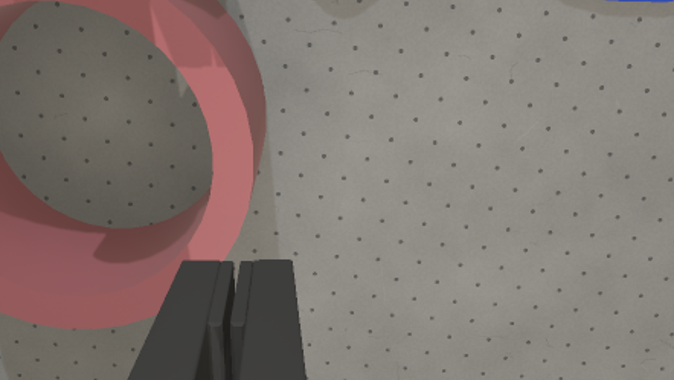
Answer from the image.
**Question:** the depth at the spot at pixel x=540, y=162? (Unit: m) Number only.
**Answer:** 0.237

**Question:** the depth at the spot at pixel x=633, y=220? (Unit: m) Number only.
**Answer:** 0.244

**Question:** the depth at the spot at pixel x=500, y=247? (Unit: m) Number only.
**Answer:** 0.246

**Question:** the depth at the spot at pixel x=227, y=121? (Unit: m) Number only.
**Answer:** 0.181

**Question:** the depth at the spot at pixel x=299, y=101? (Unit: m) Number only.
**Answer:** 0.229

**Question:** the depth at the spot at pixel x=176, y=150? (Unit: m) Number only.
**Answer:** 0.233

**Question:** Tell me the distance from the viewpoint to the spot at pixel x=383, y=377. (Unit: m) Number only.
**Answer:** 0.262

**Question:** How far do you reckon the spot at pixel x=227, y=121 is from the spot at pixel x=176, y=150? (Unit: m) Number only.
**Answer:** 0.057

